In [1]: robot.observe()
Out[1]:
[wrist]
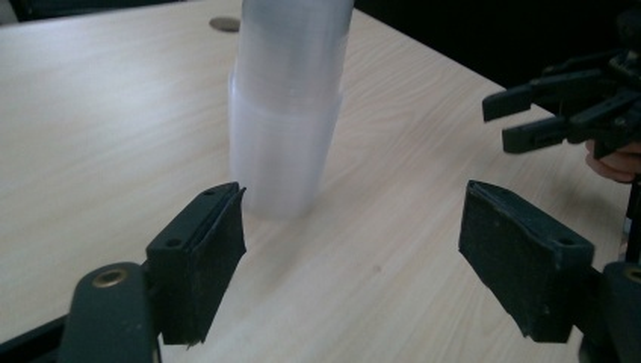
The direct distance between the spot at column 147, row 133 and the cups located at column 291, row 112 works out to 17.0 cm.
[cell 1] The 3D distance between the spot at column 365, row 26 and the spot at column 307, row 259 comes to 45.2 cm.
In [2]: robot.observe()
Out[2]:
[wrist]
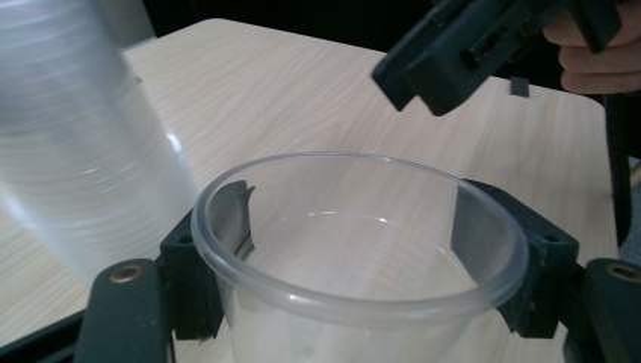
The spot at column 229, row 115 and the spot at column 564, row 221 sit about 31.8 cm from each other.
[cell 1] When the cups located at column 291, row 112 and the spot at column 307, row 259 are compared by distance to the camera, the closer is the cups located at column 291, row 112.
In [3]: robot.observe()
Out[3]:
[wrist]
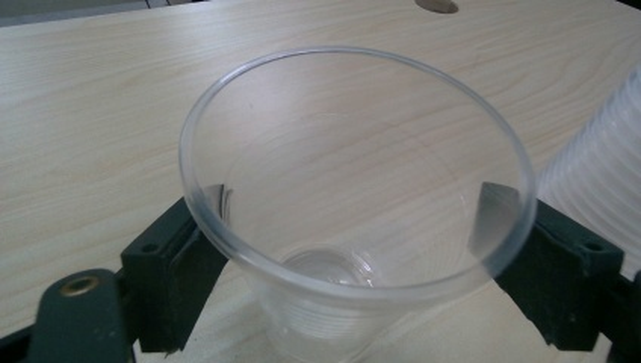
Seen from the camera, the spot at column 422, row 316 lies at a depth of 13.9 cm.
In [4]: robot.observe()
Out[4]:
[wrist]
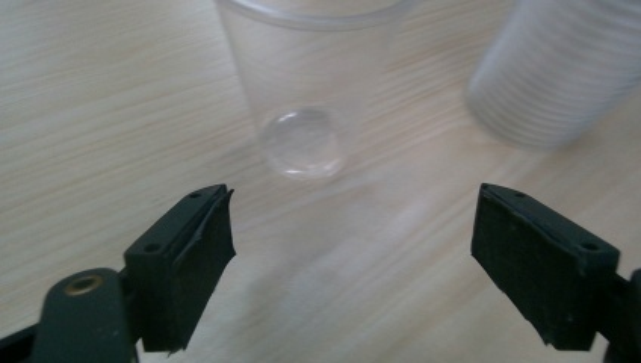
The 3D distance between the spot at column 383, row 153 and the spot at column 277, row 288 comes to 9.0 cm.
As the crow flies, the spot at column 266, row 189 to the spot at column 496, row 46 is 14.5 cm.
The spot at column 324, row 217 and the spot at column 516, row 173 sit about 11.1 cm from each other.
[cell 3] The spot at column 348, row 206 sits 17.1 cm from the camera.
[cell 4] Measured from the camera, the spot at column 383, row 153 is 18.0 cm away.
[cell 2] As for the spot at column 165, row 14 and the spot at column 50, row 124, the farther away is the spot at column 165, row 14.
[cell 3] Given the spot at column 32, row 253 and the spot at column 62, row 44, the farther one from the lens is the spot at column 62, row 44.
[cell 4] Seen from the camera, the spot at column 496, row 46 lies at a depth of 17.6 cm.
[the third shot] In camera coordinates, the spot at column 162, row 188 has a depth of 16.9 cm.
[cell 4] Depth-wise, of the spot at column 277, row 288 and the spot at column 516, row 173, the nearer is the spot at column 277, row 288.
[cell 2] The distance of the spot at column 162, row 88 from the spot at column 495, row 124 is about 38.1 cm.
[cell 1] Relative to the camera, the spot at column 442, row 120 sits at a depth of 39.7 cm.
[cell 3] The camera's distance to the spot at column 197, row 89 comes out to 22.5 cm.
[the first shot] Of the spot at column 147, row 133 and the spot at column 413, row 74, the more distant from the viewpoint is the spot at column 413, row 74.
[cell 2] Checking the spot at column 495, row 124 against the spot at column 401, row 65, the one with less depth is the spot at column 401, row 65.
